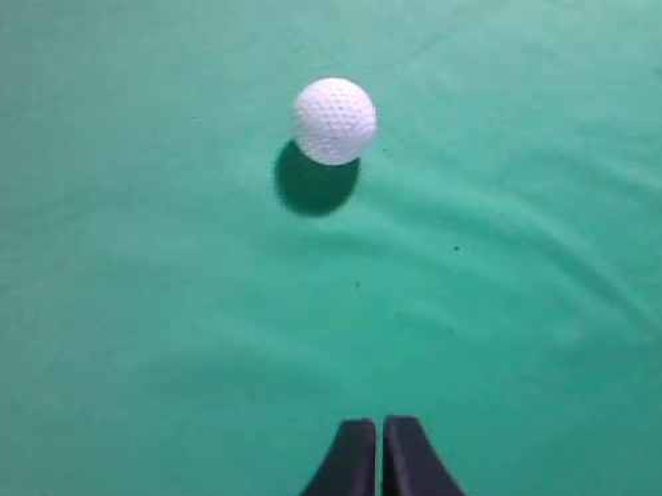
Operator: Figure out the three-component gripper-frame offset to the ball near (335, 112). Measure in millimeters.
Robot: left: 19 millimetres, up: 46 millimetres and forward: 193 millimetres
